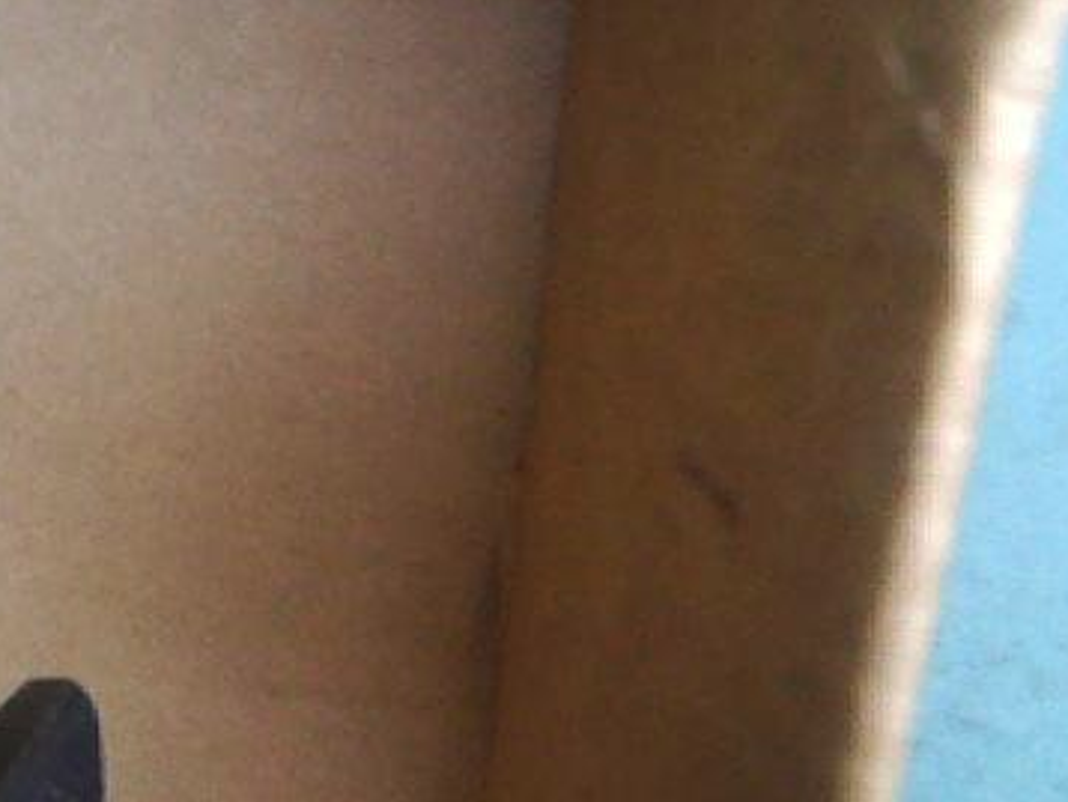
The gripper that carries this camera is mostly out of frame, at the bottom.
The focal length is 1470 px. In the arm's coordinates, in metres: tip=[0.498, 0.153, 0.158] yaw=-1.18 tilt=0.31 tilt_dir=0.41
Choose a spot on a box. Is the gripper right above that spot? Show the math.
Box: at (338, 260)
Where the gripper would land: (376, 625)
Gap right in the image ≈ -0.006 m
Gap up in the image ≈ 0.047 m
Image right, in the arm's axes = (cos(yaw), sin(yaw)) = (cos(-1.18), sin(-1.18)) = (0.381, -0.925)
Image up, in the arm's axes = (-sin(yaw), cos(yaw)) = (0.925, 0.381)
Move = gap right × image right + gap up × image up = -0.006 × (0.381, -0.925) + 0.047 × (0.925, 0.381) = (0.041, 0.023) m
New position = tip + move = (0.498, 0.153) + (0.041, 0.023) = (0.539, 0.176) m
Distance to move = √(0.041² + 0.023²) = 0.047 m
Lined up (within 0.02 m)? 0.047 ≥ 0.02, so no
